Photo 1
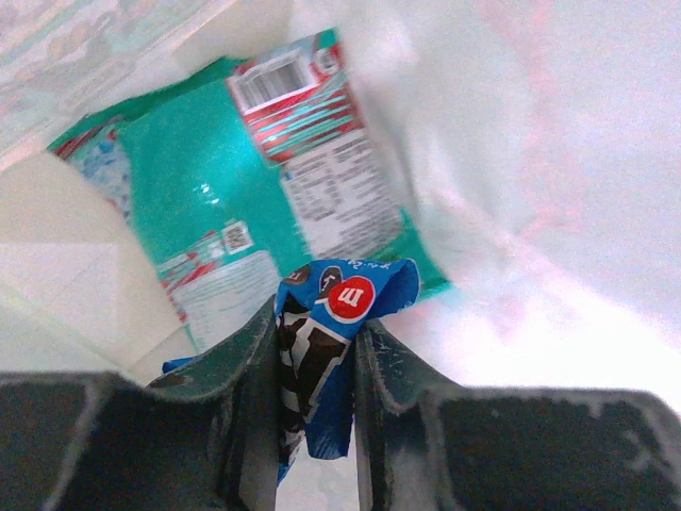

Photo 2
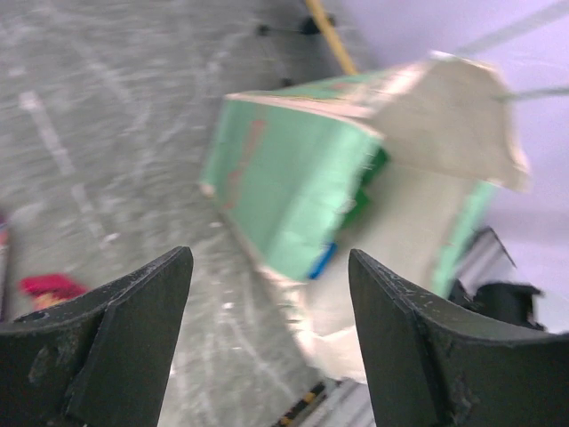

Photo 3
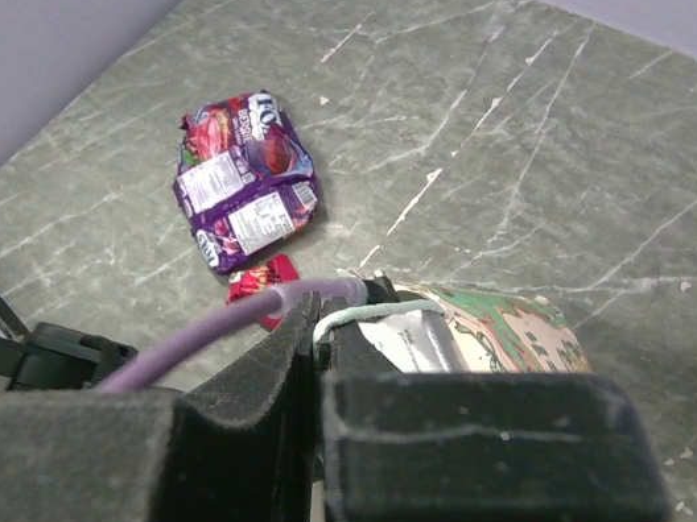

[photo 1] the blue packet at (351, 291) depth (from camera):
4.5in
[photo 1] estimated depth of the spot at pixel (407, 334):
8.6in
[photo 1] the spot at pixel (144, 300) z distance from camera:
9.2in
